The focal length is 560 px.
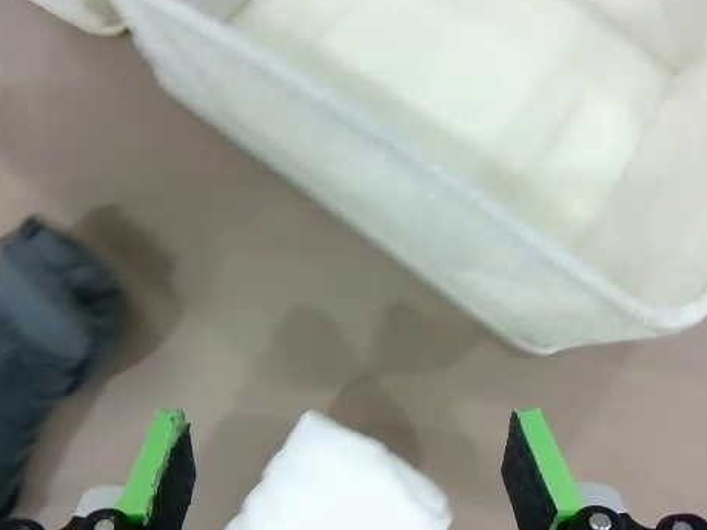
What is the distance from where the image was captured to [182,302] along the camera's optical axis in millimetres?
292

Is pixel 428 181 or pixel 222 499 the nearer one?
pixel 428 181

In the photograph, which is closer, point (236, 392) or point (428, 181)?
point (428, 181)

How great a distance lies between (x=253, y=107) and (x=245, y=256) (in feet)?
0.309

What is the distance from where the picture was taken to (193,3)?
10.60 inches

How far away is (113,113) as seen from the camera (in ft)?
0.999

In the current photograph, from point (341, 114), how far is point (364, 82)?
0.454ft

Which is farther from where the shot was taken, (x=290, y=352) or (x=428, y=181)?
(x=290, y=352)

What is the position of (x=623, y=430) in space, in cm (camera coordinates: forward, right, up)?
(27.7, 15.1, -9.2)

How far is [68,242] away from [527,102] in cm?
25.5

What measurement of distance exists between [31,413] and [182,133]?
0.172 m

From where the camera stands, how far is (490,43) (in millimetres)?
302

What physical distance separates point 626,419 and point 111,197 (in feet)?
1.042

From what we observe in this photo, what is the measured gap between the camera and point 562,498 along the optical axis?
0.346ft

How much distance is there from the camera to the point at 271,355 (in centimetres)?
28.7

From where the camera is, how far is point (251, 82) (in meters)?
0.198

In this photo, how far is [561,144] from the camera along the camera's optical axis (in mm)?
293

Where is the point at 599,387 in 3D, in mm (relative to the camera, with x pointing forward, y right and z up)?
(281, 135, -67)

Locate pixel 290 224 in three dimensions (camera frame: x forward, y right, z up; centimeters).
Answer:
(29.5, -3.4, 2.2)

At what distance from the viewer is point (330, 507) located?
0.209 m

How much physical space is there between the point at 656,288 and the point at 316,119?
13.9 cm
